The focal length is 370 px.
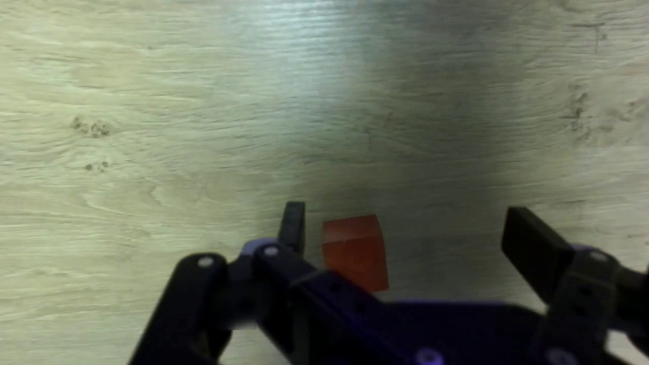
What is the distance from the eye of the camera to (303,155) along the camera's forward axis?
0.862 feet

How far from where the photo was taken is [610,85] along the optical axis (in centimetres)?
25.4

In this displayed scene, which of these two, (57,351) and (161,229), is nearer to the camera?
(161,229)

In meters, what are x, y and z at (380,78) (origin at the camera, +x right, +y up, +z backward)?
(0.036, 0.071, -0.251)

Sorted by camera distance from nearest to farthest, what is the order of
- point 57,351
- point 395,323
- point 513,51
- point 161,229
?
point 395,323
point 513,51
point 161,229
point 57,351

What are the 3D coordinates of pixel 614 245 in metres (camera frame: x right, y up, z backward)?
(0.216, -0.047, -0.279)

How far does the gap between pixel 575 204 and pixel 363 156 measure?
0.16m

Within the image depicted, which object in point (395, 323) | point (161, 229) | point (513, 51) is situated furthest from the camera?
point (161, 229)

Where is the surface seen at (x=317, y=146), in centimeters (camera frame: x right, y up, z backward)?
(-0.7, 2.6, -26.1)

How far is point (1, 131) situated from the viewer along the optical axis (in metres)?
0.26

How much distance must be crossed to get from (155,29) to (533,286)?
256 millimetres

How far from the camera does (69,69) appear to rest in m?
0.25

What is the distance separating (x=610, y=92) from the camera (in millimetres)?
255

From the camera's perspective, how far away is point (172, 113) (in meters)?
0.26

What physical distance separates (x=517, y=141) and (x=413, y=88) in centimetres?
8.3

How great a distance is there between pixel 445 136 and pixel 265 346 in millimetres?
214

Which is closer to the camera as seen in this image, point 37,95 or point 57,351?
point 37,95

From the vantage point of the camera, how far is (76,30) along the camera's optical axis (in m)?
0.24

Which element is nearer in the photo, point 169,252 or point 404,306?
point 404,306

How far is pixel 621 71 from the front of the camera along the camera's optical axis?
0.25 metres

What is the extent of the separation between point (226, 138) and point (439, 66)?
0.503ft

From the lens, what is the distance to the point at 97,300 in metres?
0.29

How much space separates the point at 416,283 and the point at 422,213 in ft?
0.18
